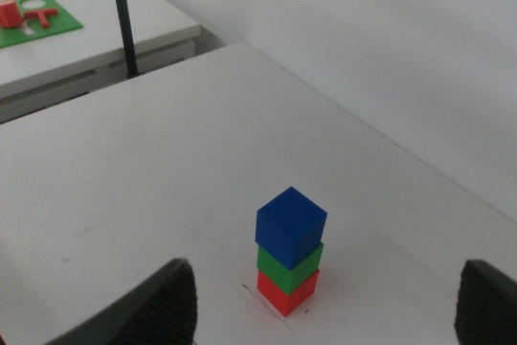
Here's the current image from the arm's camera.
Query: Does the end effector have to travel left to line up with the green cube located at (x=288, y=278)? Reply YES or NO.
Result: YES.
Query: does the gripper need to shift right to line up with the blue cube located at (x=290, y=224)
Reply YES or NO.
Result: NO.
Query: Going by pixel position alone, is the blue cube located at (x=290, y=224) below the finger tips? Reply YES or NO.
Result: NO.
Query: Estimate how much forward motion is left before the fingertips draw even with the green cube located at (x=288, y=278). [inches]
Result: ~11.0 in.
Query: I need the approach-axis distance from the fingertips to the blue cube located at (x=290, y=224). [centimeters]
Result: ~26.6 cm.
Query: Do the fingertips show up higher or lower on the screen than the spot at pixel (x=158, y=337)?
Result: Higher.
